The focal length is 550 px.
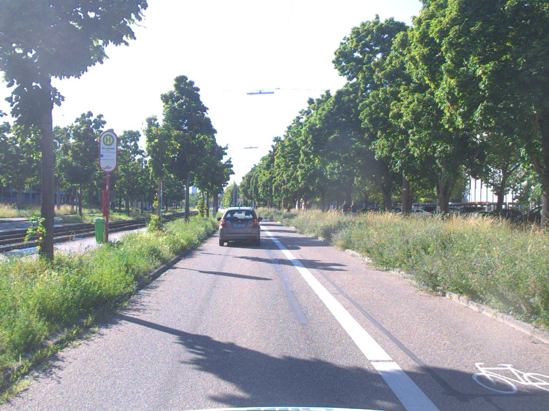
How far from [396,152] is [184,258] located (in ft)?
76.1

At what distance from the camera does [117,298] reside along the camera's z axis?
8.83m

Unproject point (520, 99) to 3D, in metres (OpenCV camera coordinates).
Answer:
(8.03, -3.30, 18.29)

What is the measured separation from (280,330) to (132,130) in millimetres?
69528

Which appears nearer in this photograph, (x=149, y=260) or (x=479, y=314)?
(x=479, y=314)

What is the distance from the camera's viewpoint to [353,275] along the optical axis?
12.6m

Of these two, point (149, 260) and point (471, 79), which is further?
point (471, 79)

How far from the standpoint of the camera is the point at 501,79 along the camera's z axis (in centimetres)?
1728

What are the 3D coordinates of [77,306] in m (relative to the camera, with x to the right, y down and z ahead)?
(-2.65, 1.29, 7.40)

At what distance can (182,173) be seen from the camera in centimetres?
3073

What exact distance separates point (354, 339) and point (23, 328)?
11.9ft

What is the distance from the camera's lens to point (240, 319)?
7.62 meters

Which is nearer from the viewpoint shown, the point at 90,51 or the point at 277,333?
the point at 277,333

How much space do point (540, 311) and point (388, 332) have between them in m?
1.93

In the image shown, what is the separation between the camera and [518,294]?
289 inches

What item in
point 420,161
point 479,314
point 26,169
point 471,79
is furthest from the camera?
point 26,169

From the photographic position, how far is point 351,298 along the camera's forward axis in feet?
31.5

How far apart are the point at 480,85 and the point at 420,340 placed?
12.8 meters

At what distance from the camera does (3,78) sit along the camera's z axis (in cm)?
1006

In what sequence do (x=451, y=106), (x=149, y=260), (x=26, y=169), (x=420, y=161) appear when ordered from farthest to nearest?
1. (x=26, y=169)
2. (x=420, y=161)
3. (x=451, y=106)
4. (x=149, y=260)

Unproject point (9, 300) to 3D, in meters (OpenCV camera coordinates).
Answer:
(-3.06, 1.05, 6.33)

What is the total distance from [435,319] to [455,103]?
14064 mm

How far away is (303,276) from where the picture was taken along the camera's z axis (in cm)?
1235
